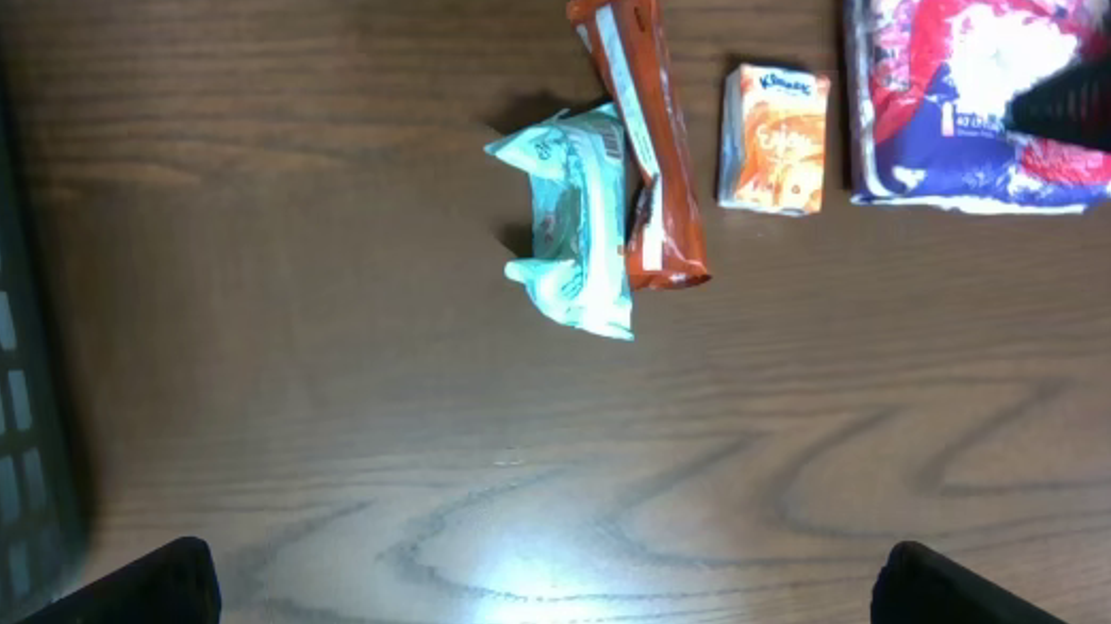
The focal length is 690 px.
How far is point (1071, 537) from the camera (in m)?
0.411
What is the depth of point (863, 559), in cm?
39.9
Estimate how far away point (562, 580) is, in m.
0.383
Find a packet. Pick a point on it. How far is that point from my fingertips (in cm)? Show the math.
Where the fingertips would meet: pixel (534, 581), depth ~ 9.5 cm
Packet: pixel (567, 150), depth ~ 33.6 cm
Ahead = object depth - fingertip depth = 33.6 - 9.5 = 24.1 cm
Right of the fingertips ~ 1.3 cm
Down from the fingertips ~ -12.4 cm
Straight-line distance = sqrt(ahead**2 + right**2 + down**2) = sqrt(24.1**2 + 1.3**2 + (-12.4)**2) = 27.1 cm
